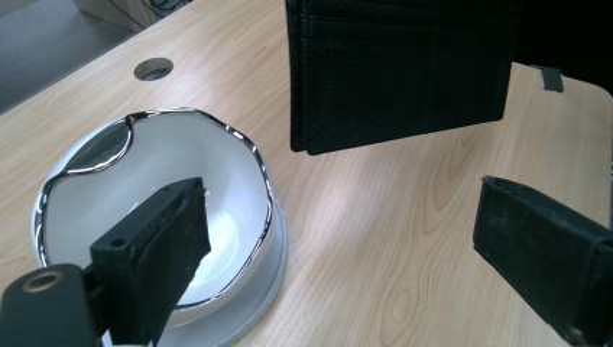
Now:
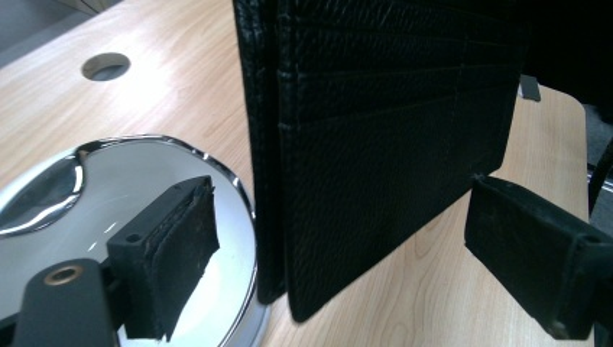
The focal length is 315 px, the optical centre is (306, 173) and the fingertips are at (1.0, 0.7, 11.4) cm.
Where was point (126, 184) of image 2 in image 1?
[166, 153]
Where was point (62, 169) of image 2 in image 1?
[117, 130]
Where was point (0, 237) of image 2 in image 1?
[71, 176]
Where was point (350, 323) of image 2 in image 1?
[357, 286]
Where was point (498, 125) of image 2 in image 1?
[490, 87]
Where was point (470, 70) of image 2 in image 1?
[447, 30]
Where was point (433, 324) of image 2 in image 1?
[437, 292]
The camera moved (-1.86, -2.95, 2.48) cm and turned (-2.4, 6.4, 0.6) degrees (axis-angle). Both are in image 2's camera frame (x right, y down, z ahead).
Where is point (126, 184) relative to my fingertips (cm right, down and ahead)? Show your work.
Match in image 1: (166, 153)
Lens distortion: small
Corrected for the turn = (166, 153) rotated by (2.4, -6.4, -0.6) degrees = (121, 140)
Disparity in y = 140 - 184 = -44 px
Pixels from centre = 140 - 173 = -33 px
Depth = (focal length * move down - pixels from centre * move ahead) / disparity = (315 * (-2.95) - (-33) * 2.48) / (-44) = (-929.25 - (-81.84)) / (-44) = -847.41 / (-44) = 19.3 cm
Right of the camera = (x - centre x) * depth / focal length = (126 - 306) * 19.3 / 315 = -11.0 cm
Down from the camera = (y - centre y) * depth / focal length = (184 - 173) * 19.3 / 315 = 0.7 cm
Offset = (right, down, depth) - fingertips = (-11.0, 0.7, 19.3) - (1.0, 0.7, 11.4) = (-12.0, 0.0, 7.9) cm
Between the fingers? no
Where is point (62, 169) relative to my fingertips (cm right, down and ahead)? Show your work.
Match in image 1: (117, 130)
Lens distortion: small
Corrected for the turn = (117, 130) rotated by (2.4, -6.4, -0.6) degrees = (63, 115)
Disparity in y = 115 - 169 = -54 px
Pixels from centre = 115 - 173 = -58 px
Depth = (focal length * move down - pixels from centre * move ahead) / disparity = (315 * (-2.95) - (-58) * 2.48) / (-54) = (-929.25 - (-143.84)) / (-54) = -785.41 / (-54) = 14.5 cm
Right of the camera ~ -11.4 cm
Down from the camera ~ -0.2 cm
Offset = (right, down, depth) - fingertips = (-11.4, -0.2, 14.5) - (1.0, 0.7, 11.4) = (-12.4, -0.9, 3.1) cm
Between the fingers? no
